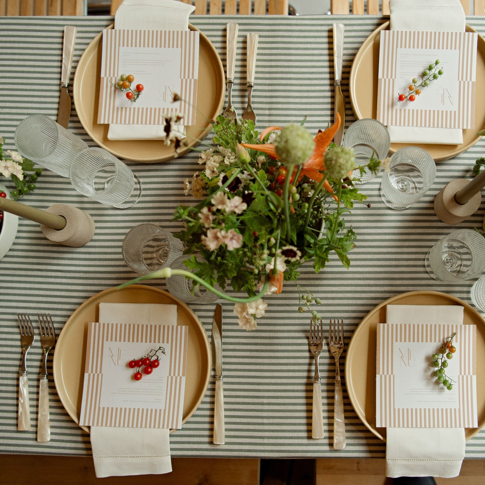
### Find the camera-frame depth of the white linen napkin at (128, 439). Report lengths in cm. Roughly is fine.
The white linen napkin at (128, 439) sits about 80 centimetres away.

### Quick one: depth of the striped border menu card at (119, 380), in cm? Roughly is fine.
Around 81 centimetres.

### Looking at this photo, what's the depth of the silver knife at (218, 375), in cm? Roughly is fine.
About 82 centimetres.

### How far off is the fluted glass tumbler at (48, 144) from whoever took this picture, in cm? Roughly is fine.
Close to 81 centimetres.

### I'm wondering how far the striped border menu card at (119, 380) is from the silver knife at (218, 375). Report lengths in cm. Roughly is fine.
Roughly 16 centimetres in a straight line.

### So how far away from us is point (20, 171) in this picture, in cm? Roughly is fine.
82 centimetres, roughly.

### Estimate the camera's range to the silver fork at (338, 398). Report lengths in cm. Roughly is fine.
Roughly 81 centimetres from the viewpoint.

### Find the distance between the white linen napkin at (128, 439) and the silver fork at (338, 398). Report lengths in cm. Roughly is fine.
34 centimetres or so.

